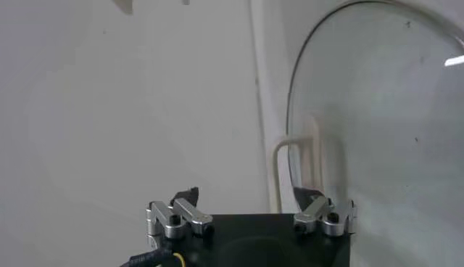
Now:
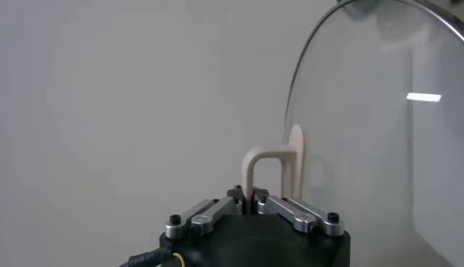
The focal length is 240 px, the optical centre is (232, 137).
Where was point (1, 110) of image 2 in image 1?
out of view
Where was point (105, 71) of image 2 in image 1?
out of view
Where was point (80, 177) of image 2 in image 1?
out of view
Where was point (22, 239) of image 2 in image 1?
out of view
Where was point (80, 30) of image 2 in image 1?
out of view
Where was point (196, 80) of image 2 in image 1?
[26, 74]
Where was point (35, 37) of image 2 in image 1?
out of view
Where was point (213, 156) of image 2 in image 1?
[53, 164]
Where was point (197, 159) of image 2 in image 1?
[32, 169]
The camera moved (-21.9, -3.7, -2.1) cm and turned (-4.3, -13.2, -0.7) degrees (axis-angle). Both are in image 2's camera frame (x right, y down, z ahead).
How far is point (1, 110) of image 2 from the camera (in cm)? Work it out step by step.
In image 1: out of view, so can't triangulate
Depth ≈ 65.6 cm
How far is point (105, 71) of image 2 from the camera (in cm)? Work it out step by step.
In image 1: out of view, so can't triangulate
Depth ≈ 61.0 cm
